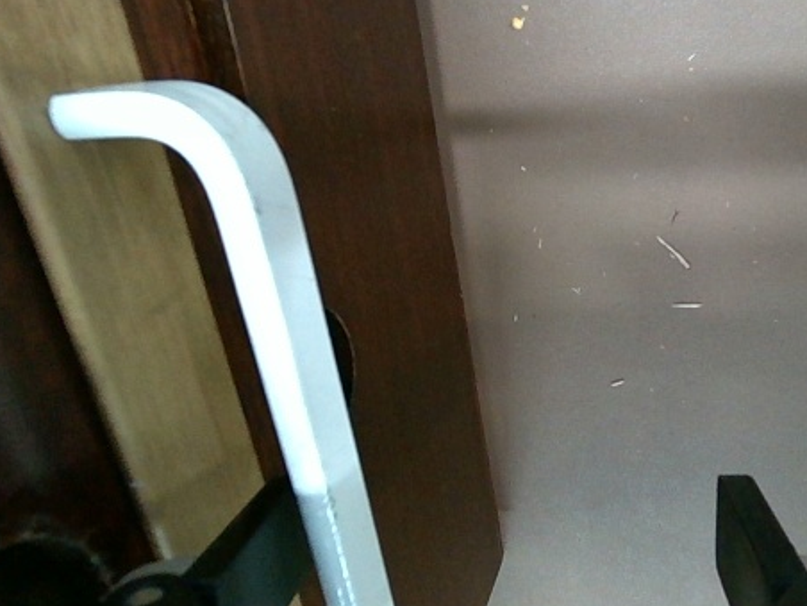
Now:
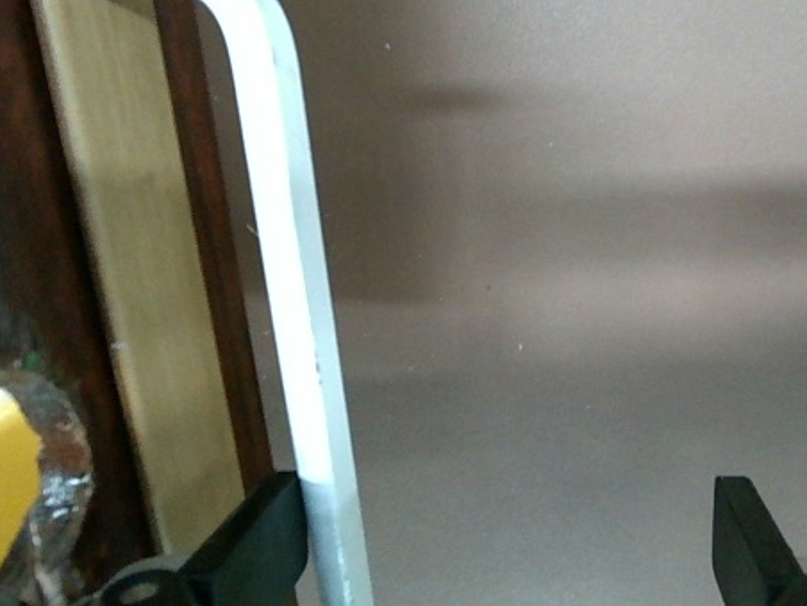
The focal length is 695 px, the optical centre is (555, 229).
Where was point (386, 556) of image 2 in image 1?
hidden
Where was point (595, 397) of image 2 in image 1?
out of view
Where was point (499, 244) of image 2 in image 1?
out of view
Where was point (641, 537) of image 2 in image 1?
out of view
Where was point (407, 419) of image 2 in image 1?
out of view
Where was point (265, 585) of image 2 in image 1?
on the gripper
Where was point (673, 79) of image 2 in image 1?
out of view
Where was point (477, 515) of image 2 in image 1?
out of view
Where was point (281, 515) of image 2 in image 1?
on the gripper
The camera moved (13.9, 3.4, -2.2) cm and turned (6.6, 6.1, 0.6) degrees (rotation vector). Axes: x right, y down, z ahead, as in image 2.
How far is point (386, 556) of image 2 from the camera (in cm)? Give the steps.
Match in image 1: hidden, so can't triangulate
Depth ≈ 32.1 cm
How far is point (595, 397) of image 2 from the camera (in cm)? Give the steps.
Match in image 1: out of view, so can't triangulate
Depth ≈ 28.9 cm
